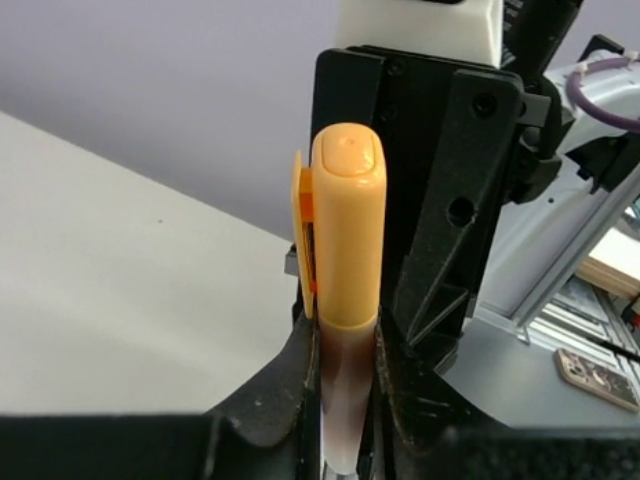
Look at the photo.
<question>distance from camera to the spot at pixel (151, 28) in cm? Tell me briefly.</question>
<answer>Estimated at 75.6 centimeters.</answer>
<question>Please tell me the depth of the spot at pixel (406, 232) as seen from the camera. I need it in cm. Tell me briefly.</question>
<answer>Close to 19.2 centimeters.</answer>
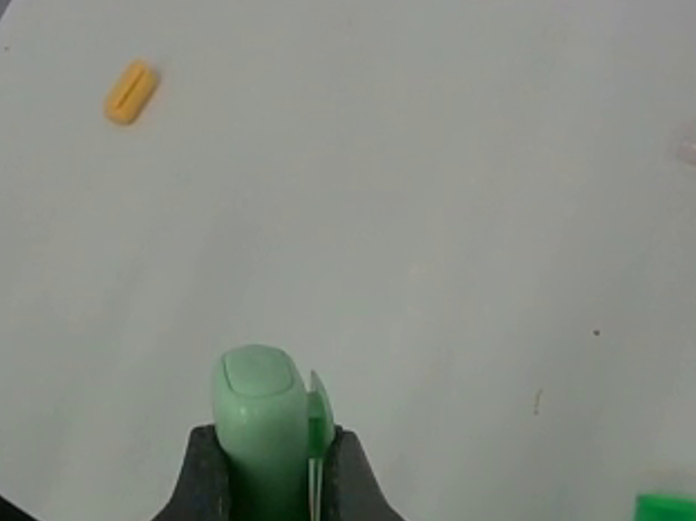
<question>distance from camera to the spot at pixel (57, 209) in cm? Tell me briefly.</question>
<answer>Estimated at 60.2 centimeters.</answer>
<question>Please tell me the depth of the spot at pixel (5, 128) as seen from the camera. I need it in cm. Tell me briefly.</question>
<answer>Close to 66.6 centimeters.</answer>
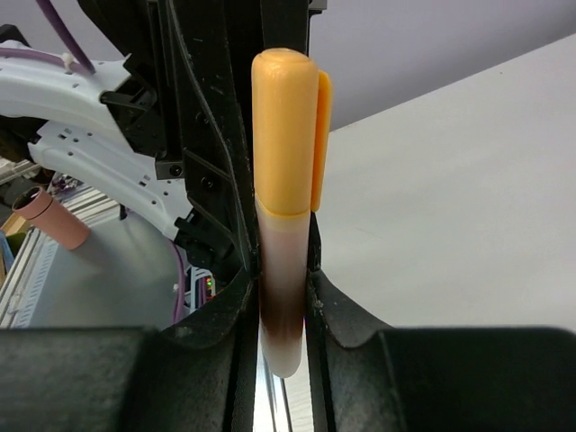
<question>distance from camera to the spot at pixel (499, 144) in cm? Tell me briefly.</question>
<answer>Estimated at 53.8 centimeters.</answer>
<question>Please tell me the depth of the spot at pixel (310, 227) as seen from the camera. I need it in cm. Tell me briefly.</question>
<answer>Close to 11.6 centimeters.</answer>
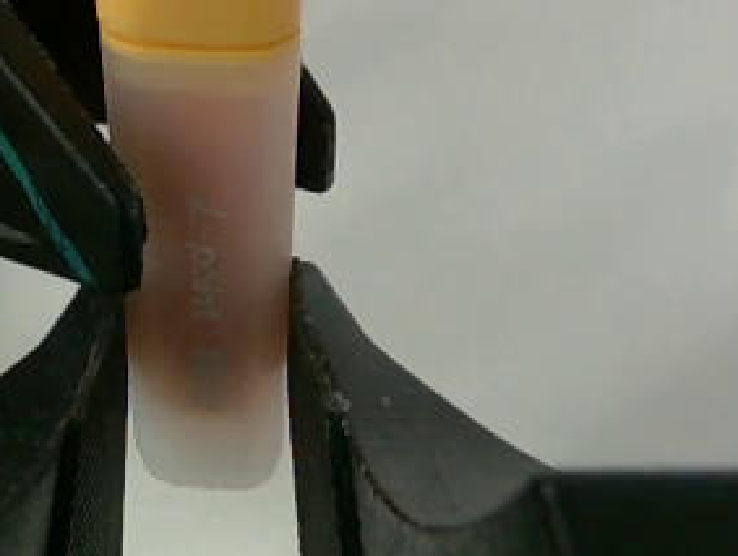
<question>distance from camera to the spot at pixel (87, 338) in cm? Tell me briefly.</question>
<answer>Estimated at 11.2 centimeters.</answer>
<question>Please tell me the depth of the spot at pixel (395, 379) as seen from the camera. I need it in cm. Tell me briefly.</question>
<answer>Close to 10.5 centimeters.</answer>
